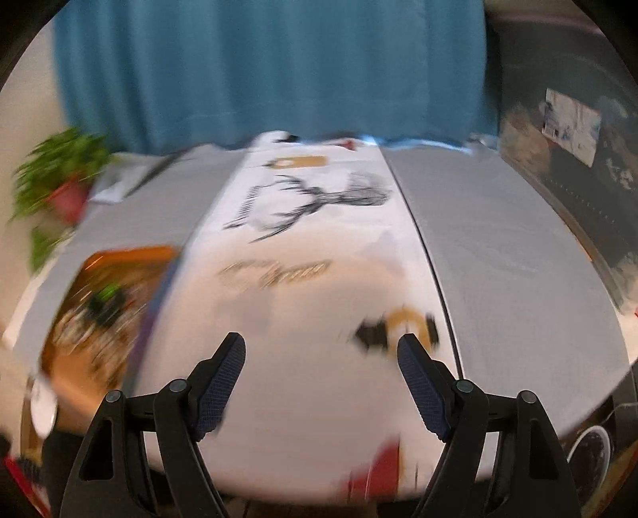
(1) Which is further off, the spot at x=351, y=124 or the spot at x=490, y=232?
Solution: the spot at x=351, y=124
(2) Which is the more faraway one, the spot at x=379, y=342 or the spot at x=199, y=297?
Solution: the spot at x=199, y=297
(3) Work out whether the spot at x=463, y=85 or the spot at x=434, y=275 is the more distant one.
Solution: the spot at x=463, y=85
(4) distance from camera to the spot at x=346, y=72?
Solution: 15.6 inches
